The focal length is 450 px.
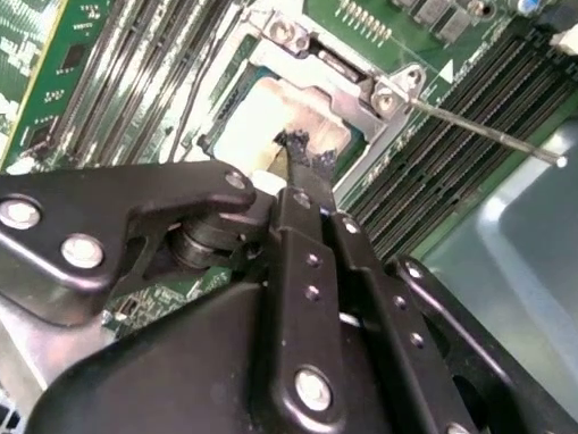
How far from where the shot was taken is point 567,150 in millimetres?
183

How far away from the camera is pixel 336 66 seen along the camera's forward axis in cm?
16.2

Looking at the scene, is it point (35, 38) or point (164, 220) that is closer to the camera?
point (164, 220)

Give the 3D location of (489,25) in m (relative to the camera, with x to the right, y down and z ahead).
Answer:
(0.072, -0.068, 0.162)

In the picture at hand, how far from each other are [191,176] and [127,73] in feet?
0.266

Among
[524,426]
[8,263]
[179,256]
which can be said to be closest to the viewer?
[8,263]

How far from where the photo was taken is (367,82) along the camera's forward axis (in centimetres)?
16.9

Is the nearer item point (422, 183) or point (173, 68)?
point (173, 68)

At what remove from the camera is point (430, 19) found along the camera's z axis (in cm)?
15.3

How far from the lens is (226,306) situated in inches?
3.17

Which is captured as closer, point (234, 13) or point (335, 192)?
point (234, 13)

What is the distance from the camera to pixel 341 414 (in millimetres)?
63

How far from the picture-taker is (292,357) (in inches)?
2.62

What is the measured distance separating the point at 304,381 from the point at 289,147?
0.108m

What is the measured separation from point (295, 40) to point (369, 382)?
0.396 feet

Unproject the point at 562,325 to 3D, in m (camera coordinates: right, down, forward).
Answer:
(0.088, 0.035, 0.150)

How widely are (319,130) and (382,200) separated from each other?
0.046m

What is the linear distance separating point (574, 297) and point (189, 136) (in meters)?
0.146

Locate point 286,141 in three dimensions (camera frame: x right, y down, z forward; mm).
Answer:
(-1, -28, 164)

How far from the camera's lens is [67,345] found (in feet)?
0.218

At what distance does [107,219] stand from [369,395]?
2.13 inches

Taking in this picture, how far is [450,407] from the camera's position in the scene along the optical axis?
0.242ft

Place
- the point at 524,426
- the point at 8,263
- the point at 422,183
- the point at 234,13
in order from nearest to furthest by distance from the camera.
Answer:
1. the point at 8,263
2. the point at 524,426
3. the point at 234,13
4. the point at 422,183
